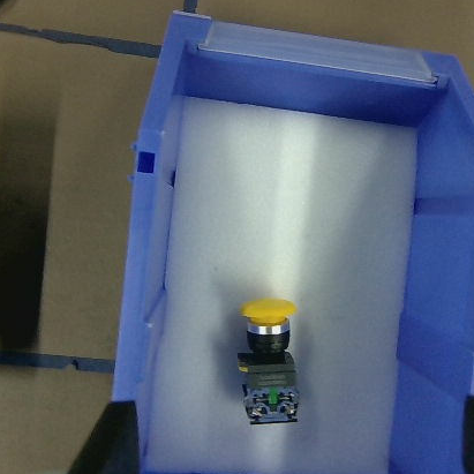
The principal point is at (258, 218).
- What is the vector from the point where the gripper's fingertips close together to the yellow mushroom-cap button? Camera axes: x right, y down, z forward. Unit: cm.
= (-0.9, 0.5, 20.0)
